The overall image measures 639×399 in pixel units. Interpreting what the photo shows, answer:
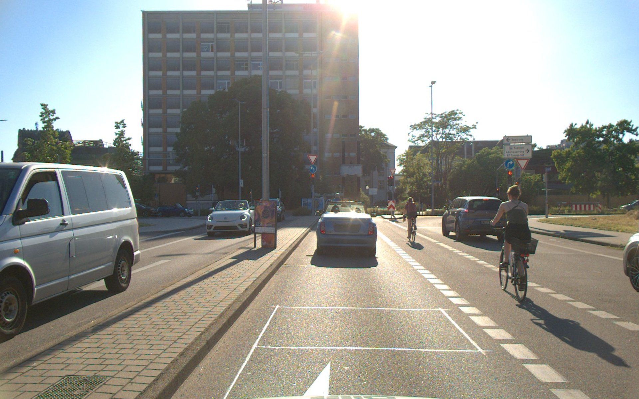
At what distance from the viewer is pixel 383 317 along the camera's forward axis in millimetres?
6944

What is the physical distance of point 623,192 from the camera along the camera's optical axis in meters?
67.8

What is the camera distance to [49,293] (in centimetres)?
651

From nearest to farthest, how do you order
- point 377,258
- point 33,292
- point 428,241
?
point 33,292, point 377,258, point 428,241

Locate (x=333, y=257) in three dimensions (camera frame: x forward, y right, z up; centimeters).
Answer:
(1374, 23, -150)

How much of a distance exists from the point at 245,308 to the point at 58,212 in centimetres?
257

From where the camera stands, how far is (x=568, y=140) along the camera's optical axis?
7455 cm

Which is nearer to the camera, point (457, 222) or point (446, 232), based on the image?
point (457, 222)

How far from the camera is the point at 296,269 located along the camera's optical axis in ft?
37.4

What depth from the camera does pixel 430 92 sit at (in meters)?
53.3

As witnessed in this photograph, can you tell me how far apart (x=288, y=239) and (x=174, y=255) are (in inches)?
174

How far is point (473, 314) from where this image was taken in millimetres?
7231

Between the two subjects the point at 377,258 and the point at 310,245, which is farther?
the point at 310,245

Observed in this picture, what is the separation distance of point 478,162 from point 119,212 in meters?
66.9

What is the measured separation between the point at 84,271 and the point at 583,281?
8.83 meters

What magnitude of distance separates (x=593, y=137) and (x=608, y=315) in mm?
75088

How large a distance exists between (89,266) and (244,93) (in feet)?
244

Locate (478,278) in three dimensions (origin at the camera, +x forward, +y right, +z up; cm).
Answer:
(1058, 302, -155)

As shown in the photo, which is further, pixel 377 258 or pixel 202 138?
pixel 202 138

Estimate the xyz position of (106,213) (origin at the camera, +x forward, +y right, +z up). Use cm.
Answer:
(820, -332, -26)

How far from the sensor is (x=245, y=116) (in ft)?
259

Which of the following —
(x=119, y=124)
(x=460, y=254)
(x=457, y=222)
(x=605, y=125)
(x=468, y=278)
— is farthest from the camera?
(x=605, y=125)

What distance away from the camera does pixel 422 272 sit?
37.2 feet
